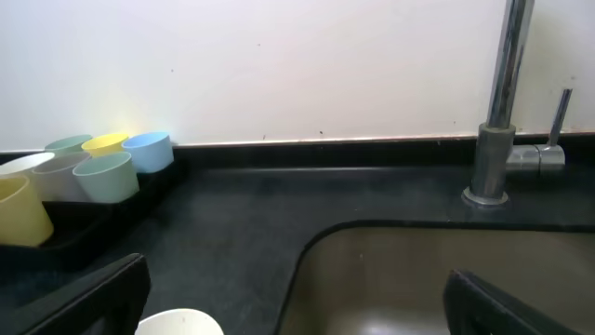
To center on the shallow black square tray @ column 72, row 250, the arm must translate left.
The horizontal offset in the image from the tool tip to the faucet @ column 486, row 194 is 22.9 cm to the right.
The axial distance from the jaws to the faucet @ column 486, row 194 is 24.8 cm.
The forward distance from the fingertips along the approach axis to the shallow black square tray is 18.8 cm.
